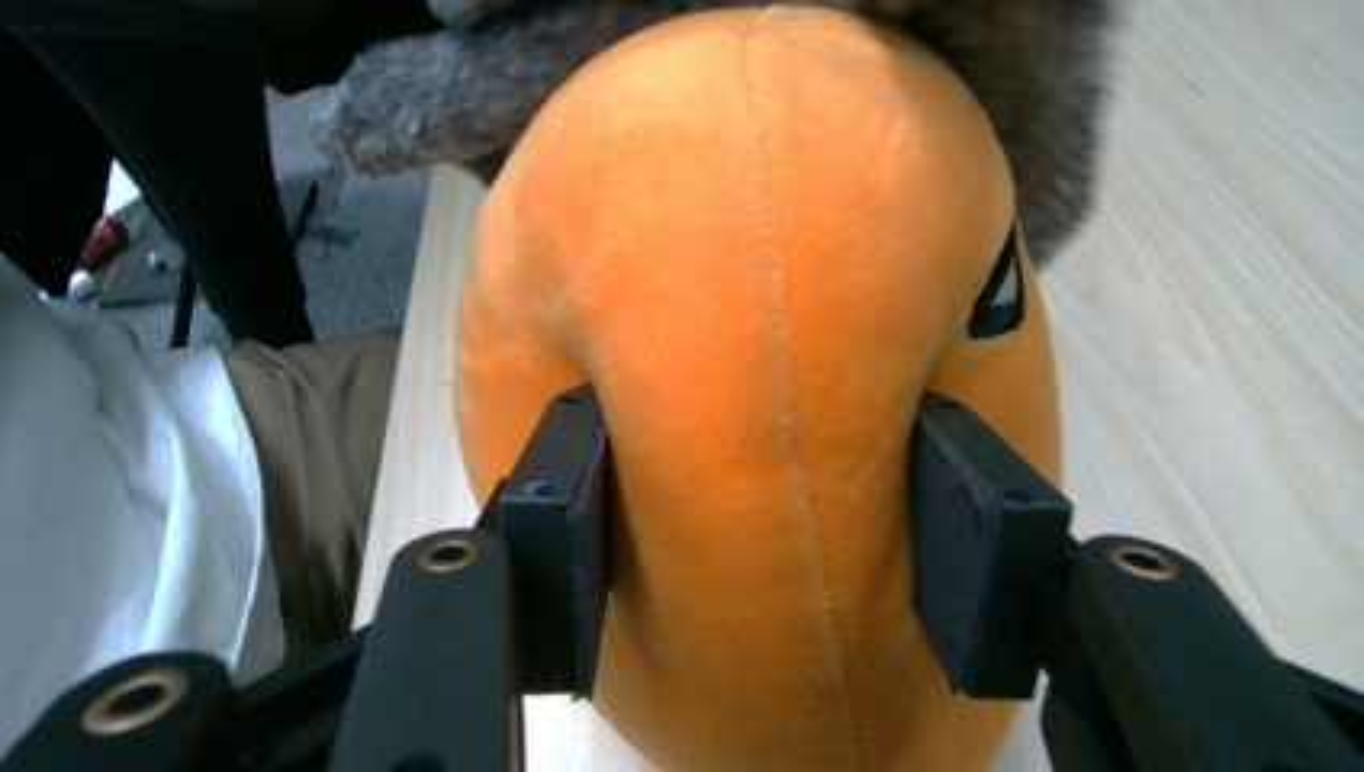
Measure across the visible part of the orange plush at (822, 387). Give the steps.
Real span ≈ 9.3 cm
Endpoints: (458, 387), (1053, 387)
Span in the image = 1053 − 458 = 595 px
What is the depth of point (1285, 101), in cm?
31.1
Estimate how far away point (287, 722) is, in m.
0.062
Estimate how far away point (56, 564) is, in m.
0.232
